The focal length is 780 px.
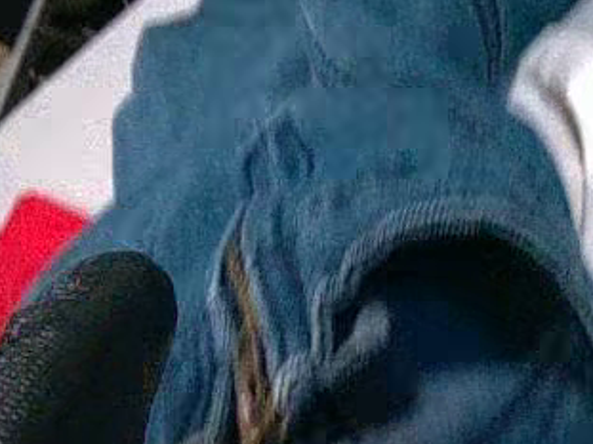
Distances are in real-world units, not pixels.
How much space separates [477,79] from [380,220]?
0.122 meters

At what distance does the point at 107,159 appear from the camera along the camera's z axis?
48.0cm

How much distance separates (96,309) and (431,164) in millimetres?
67

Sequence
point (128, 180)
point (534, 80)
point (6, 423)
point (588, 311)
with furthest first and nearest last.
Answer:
1. point (128, 180)
2. point (534, 80)
3. point (588, 311)
4. point (6, 423)

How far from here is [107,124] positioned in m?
0.508

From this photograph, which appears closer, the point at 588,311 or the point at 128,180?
the point at 588,311

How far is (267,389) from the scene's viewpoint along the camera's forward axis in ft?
0.383

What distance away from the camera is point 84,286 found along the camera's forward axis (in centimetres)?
8.7

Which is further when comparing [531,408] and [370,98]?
[370,98]

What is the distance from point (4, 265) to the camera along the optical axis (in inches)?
18.77

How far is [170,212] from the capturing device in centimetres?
21.0

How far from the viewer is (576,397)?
0.106 metres

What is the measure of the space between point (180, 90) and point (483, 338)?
284mm

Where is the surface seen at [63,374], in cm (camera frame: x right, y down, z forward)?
(-2.1, 1.4, 7.0)

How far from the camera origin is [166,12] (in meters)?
0.524

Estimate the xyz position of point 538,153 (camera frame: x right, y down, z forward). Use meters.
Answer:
(0.048, -0.014, 0.152)

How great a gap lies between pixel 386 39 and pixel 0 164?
538mm

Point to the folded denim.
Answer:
(365, 145)
